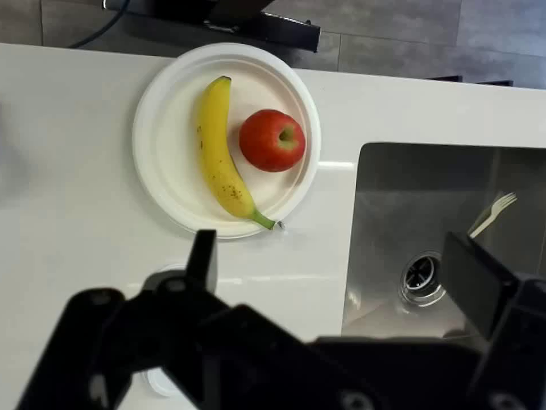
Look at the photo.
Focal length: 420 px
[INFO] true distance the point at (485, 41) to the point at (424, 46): 26.6cm
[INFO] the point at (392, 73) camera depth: 153.1cm
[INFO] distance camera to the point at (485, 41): 162.0cm
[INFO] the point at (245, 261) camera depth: 54.6cm
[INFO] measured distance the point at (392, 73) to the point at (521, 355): 157.6cm
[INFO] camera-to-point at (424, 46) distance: 154.6cm
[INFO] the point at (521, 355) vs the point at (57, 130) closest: The point at (521, 355)
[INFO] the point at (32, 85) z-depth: 42.4cm
